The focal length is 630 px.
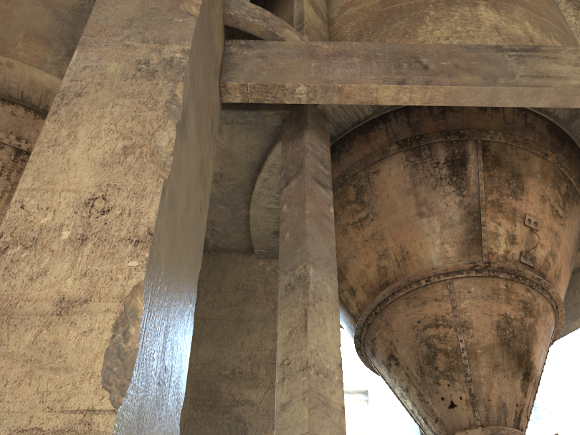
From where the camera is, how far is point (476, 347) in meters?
5.07

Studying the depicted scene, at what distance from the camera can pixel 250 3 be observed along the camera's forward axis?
561 cm

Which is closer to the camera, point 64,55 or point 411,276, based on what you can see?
point 411,276

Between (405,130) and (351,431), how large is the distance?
138 ft

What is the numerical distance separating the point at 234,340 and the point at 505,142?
3.27m

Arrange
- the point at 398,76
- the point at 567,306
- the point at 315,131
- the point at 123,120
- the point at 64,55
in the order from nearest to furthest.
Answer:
the point at 123,120
the point at 398,76
the point at 315,131
the point at 64,55
the point at 567,306

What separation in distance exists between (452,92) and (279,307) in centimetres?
222

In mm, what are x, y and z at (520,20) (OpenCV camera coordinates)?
(2186, -1845, 6187)

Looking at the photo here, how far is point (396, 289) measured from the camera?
5.48 metres

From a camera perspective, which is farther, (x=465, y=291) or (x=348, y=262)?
(x=348, y=262)

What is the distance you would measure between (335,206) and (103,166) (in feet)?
11.3

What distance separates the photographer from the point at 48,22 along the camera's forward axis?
20.6 feet

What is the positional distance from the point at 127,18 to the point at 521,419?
4.15 meters

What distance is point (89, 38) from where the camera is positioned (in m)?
3.75

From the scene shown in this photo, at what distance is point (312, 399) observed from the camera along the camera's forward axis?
3625 mm

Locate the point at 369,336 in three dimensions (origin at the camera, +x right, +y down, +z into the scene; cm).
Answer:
(74, 111, 578)

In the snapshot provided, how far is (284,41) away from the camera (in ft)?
18.2

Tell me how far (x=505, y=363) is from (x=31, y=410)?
404 cm

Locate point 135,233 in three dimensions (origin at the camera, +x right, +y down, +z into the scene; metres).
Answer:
(-0.63, 0.07, 2.61)

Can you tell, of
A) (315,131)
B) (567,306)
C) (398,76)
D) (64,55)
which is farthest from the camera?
(567,306)

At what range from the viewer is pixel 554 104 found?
515 centimetres

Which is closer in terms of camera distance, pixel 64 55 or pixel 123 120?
pixel 123 120

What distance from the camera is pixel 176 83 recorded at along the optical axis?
3.42 m
